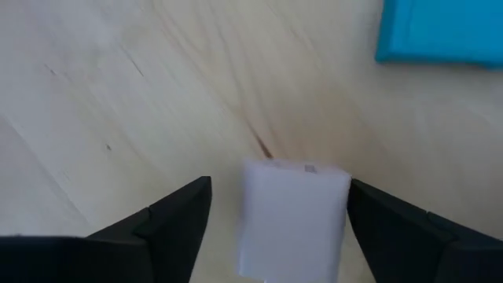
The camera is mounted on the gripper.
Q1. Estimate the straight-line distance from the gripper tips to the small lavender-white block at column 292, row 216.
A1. 2.1cm.

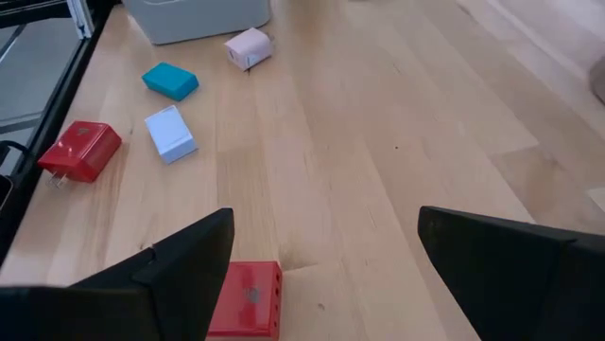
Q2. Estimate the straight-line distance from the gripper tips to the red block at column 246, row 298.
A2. 11.1cm.

